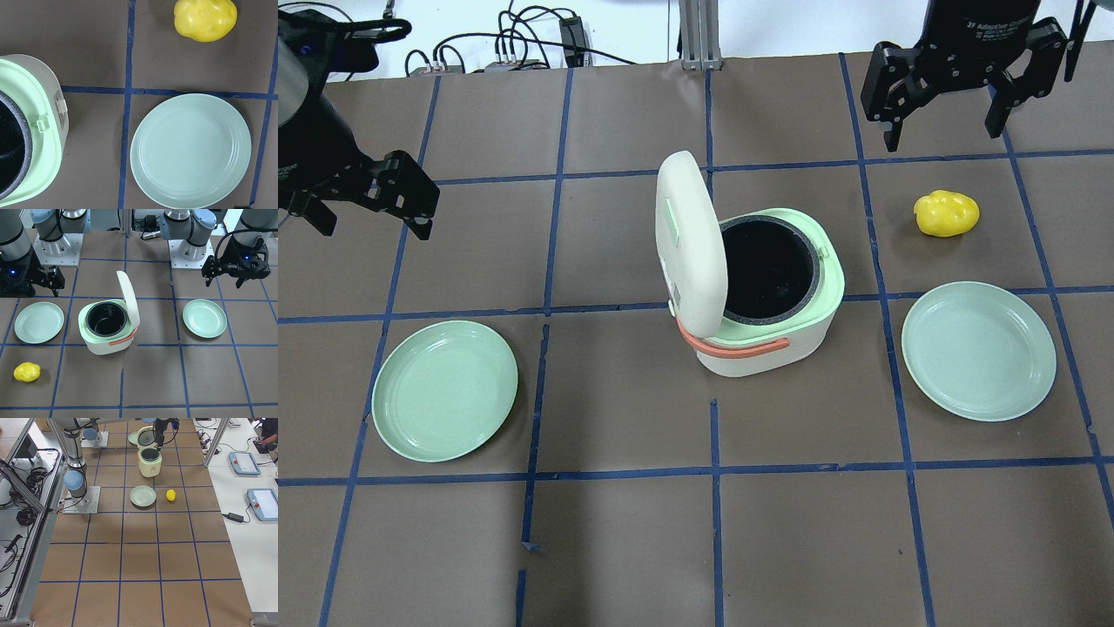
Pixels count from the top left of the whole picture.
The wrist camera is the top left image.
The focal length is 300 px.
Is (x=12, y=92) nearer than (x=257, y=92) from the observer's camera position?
Yes

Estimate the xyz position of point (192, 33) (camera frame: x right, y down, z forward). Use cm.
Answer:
(7.8, -10.2, 43.4)

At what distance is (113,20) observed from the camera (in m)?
0.451

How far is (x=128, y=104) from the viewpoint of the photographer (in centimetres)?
48.3

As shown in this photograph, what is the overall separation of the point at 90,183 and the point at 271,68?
1.170 ft

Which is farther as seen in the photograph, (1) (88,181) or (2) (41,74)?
(1) (88,181)

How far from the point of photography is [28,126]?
28.4cm

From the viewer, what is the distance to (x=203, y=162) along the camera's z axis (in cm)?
51.4

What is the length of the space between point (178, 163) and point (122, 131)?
0.363 feet

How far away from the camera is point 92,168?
49.9 centimetres

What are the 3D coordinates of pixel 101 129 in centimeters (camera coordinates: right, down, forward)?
(-6.1, 4.1, 48.7)

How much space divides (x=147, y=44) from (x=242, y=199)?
1.068ft

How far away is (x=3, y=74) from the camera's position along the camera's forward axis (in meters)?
0.276

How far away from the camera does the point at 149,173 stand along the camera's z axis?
50.2 centimetres

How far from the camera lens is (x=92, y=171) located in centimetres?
50.1

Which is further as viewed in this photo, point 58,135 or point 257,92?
point 257,92

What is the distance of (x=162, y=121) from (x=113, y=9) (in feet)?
0.626
